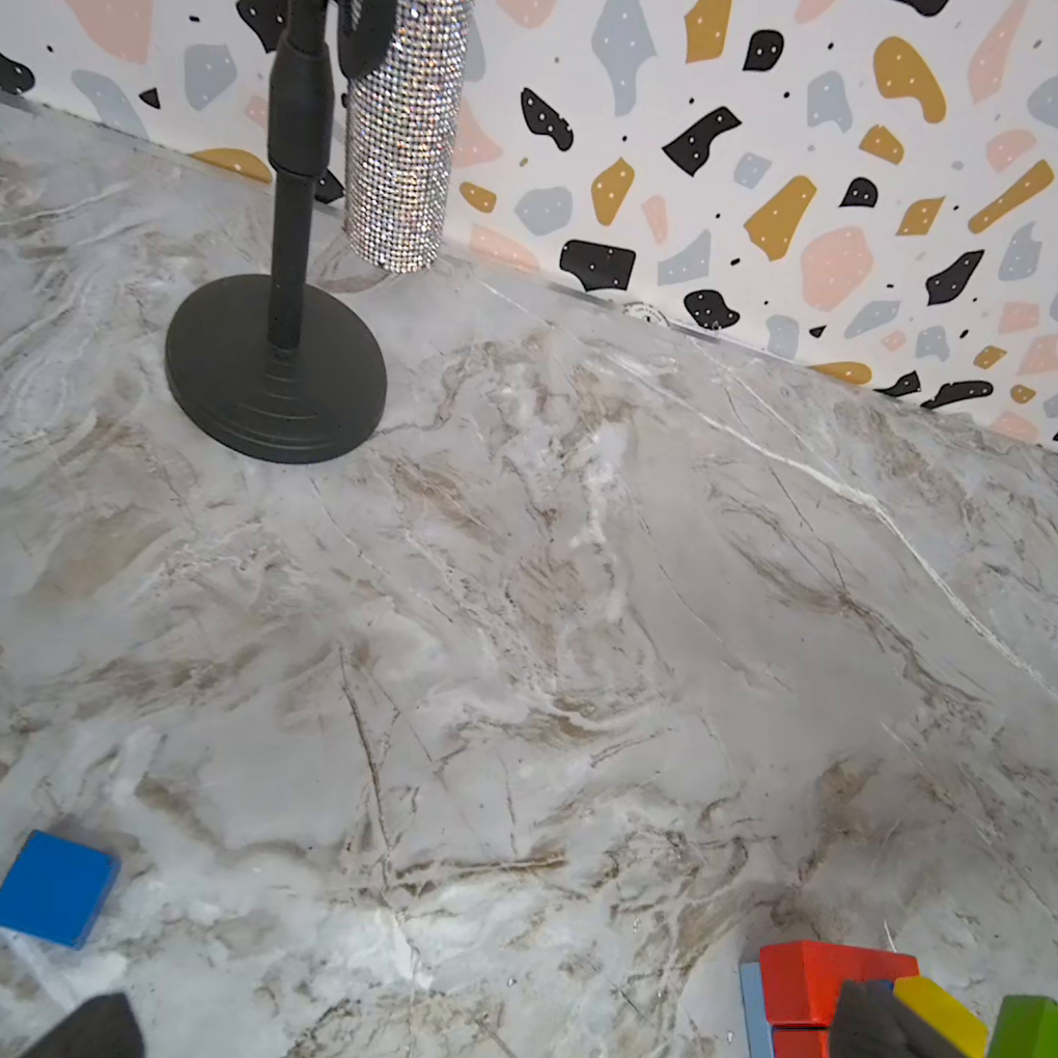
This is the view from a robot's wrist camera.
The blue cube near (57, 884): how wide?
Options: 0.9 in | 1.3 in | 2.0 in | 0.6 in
1.3 in
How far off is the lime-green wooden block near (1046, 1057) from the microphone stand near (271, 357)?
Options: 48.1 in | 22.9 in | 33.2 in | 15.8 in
15.8 in
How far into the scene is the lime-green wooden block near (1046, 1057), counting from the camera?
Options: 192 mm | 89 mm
192 mm
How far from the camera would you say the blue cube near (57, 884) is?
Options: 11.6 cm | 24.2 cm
24.2 cm
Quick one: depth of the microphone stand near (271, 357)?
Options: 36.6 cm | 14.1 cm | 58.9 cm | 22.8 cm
36.6 cm
